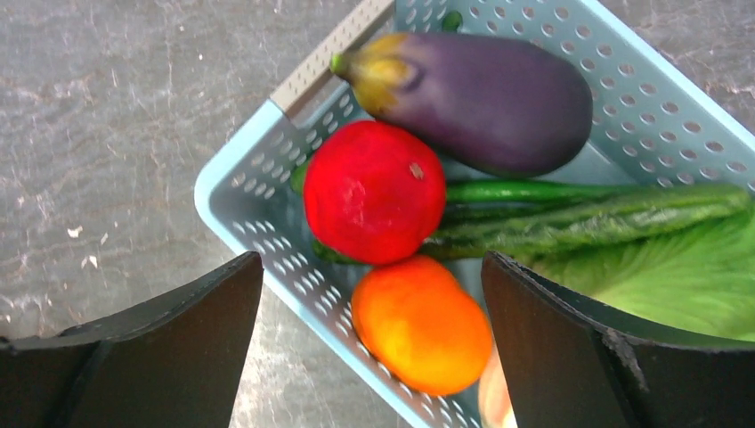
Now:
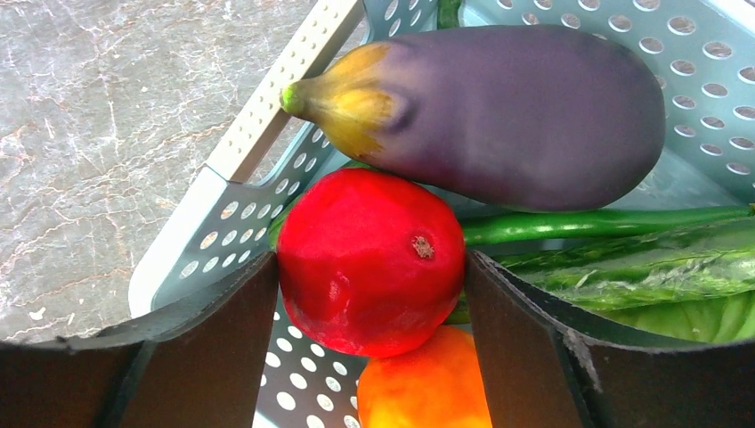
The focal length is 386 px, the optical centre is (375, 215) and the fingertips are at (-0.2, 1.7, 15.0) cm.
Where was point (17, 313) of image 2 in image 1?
[56, 229]
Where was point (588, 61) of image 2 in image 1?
[544, 67]
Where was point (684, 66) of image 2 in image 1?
[608, 81]
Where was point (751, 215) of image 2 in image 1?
[647, 189]
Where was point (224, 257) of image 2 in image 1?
[259, 183]
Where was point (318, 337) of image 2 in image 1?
[333, 232]
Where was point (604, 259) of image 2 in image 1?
[545, 212]
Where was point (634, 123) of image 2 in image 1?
[570, 110]
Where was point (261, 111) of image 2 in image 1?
[316, 65]
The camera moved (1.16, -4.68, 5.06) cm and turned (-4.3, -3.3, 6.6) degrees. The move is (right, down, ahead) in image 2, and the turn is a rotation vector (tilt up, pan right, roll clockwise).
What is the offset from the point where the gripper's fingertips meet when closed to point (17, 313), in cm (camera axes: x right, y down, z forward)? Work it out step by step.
In image 1: (56, 229)
Lens distortion: small
Corrected for the turn = (56, 229) rotated by (4.3, 3.3, -6.6) degrees = (95, 234)
Parallax in y = 234 - 313 = -79 px
Pixels from centre = 234 - 215 = 19 px
Depth = (focal length * move down - pixels from centre * move ahead) / parallax = (386 * (-4.68) - 19 * 5.06) / (-79) = (-1806.48 - 96.14) / (-79) = -1902.62 / (-79) = 24.1 cm
Right of the camera ~ -22.6 cm
Down from the camera ~ 6.2 cm
Offset = (right, down, depth) - fingertips = (-22.6, 6.2, 24.1) - (-0.2, 1.7, 15.0) = (-22.4, 4.5, 9.1) cm
If I closed now, would that point be between the fingertips? no
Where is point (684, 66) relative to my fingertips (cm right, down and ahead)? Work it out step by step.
In image 1: (608, 81)
Lens distortion: small
Corrected for the turn = (608, 81) rotated by (4.3, 3.3, -6.6) degrees = (628, 12)
Parallax in x = 628 - 684 = -56 px
Pixels from centre = 628 - 375 = 253 px
Depth = (focal length * move right - pixels from centre * move ahead) / parallax = (386 * 1.16 - 253 * 5.06) / (-56) = (447.76 - 1280.18) / (-56) = -832.42 / (-56) = 14.9 cm
Right of the camera ~ 12.1 cm
Down from the camera ~ -5.8 cm
Offset = (right, down, depth) - fingertips = (12.1, -5.8, 14.9) - (-0.2, 1.7, 15.0) = (12.3, -7.5, -0.1) cm
If I closed now, would that point be between the fingertips? no
